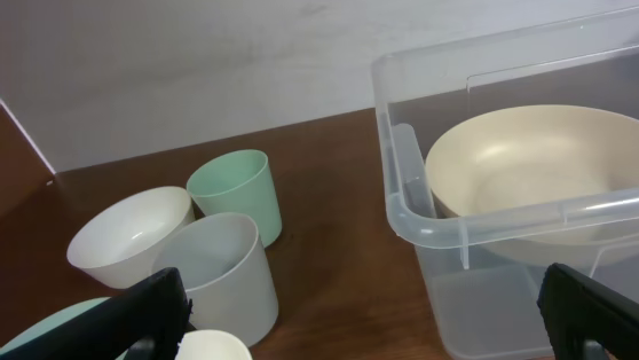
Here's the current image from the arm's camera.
Prompt: Compared with panning right, does panning the camera left carry less or more chance of the white bowl at (116, 245) blocking the middle of the view?
Response: more

Prompt: If the right side of the image is trimmed away right up to the gripper, is the green cup removed?
Response: no

